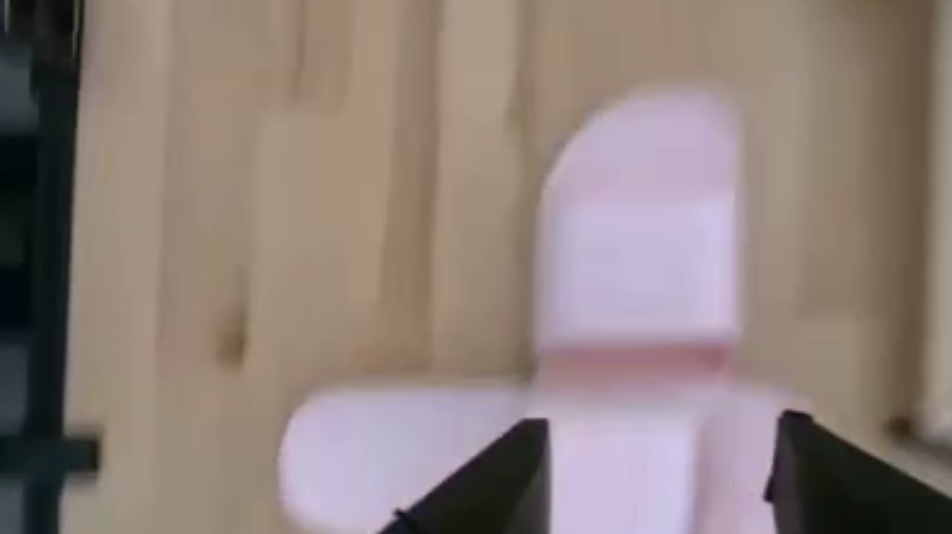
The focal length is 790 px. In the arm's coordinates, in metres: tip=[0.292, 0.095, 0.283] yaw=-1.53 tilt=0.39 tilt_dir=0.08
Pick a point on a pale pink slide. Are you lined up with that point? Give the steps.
Pale pink slide: pixel (663, 424)
Spot straight below the gripper: (615, 372)
Gap right in the picture ≈ 0.019 m
Gap up in the picture ≈ -0.020 m
Picture right, in the arm's axes = (cos(yaw), sin(yaw)) = (cos(-1.53), sin(-1.53)) = (0.041, -0.999)
Picture up, in the arm's axes = (-sin(yaw), cos(yaw)) = (0.999, 0.041)
Move = gap right × picture right + gap up × picture up = 0.019 × (0.041, -0.999) + (-0.020) × (0.999, 0.041) = (-0.019, -0.020) m
Target = tip + move = (0.292, 0.095) + (-0.019, -0.020) = (0.273, 0.075) m
Length of the move = √((-0.019)² + (-0.020)²) = 0.028 m
Lined up (within 0.02 m)? 0.028 ≥ 0.02, so no
